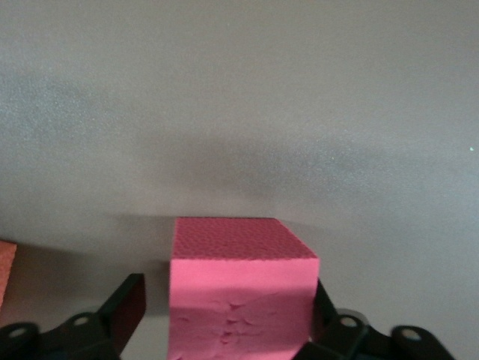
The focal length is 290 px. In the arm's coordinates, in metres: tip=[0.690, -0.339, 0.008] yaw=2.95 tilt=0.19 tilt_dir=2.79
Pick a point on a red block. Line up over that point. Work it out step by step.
Red block: at (244, 285)
Spot straight below the gripper: (223, 293)
Offset right in the picture ≈ 0.003 m
Offset up in the picture ≈ 0.028 m
Picture right, in the arm's axes = (cos(yaw), sin(yaw)) = (cos(2.95), sin(2.95)) = (-0.982, 0.190)
Picture up, in the arm's axes = (-sin(yaw), cos(yaw)) = (-0.190, -0.982)
Move = offset right * picture right + offset up * picture up = 0.003 * (-0.982, 0.190) + 0.028 * (-0.190, -0.982) = (-0.008, -0.027) m
Goal = tip + move = (0.690, -0.339) + (-0.008, -0.027) = (0.682, -0.366) m
Distance to move = sqrt((-0.008)^2 + (-0.027)^2) = 0.028 m
Lined up before the move (within 0.02 m)? 0.028 >= 0.02, so no
